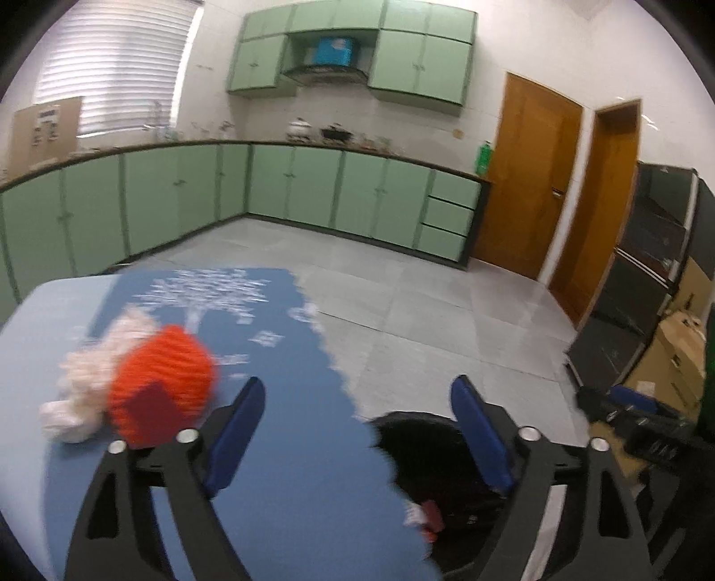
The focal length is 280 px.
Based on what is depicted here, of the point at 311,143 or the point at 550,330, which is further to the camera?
the point at 311,143

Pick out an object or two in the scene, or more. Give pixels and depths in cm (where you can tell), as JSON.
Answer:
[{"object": "crumpled white tissue", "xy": [96, 380]}, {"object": "blue tablecloth", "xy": [277, 447], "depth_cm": 19.7}, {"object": "orange ribbed wrapper", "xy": [163, 375], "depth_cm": 18.2}]

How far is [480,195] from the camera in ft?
5.89

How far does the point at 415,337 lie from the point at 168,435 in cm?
116.0

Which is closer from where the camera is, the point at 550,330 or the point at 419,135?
the point at 550,330

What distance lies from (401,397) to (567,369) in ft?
3.50

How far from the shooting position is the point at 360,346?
1.12 meters

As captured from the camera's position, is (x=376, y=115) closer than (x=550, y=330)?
No

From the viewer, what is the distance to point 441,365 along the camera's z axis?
1.09 m

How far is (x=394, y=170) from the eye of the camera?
1.90m

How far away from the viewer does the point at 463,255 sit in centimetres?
205.2

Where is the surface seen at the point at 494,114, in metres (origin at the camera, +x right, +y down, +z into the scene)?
(1.244, -1.731, 1.817)

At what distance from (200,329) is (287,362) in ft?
0.40

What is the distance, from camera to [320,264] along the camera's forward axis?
1.74 meters

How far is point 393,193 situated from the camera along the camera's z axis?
198.9 centimetres

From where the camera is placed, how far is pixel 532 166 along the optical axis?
6.325ft

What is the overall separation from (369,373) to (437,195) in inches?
59.59

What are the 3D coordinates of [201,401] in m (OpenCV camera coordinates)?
(-0.134, 0.083, 0.196)
